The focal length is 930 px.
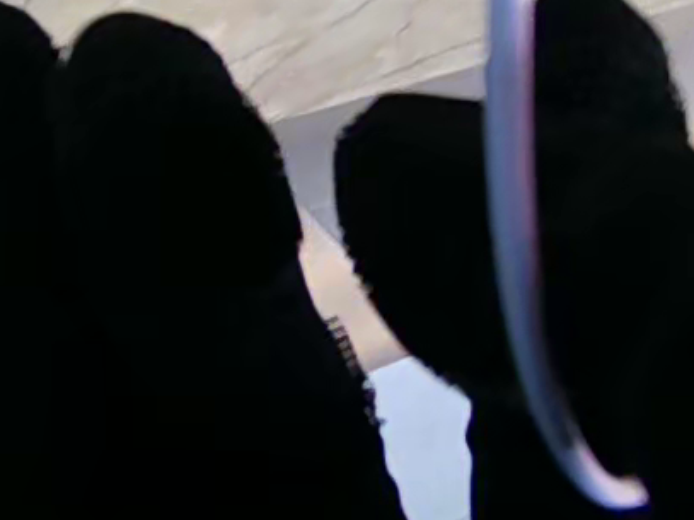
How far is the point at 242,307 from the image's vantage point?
0.09m

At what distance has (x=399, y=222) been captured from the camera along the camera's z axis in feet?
0.30

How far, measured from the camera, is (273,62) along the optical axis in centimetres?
37.1

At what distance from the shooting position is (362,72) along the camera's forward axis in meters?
0.43

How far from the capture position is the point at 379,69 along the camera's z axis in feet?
1.42
